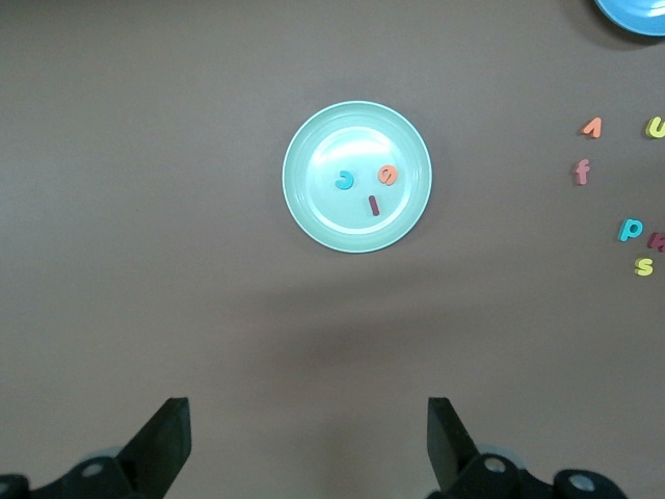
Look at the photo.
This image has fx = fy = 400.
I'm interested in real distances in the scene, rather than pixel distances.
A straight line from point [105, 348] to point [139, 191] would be 9.7 in long.
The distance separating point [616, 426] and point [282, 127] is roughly 26.0 in.
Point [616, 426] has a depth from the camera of 23.7 in.
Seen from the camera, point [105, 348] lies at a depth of 24.0 in.
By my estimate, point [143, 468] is 4.5 in from the camera.
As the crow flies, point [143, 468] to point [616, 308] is 25.5 in.
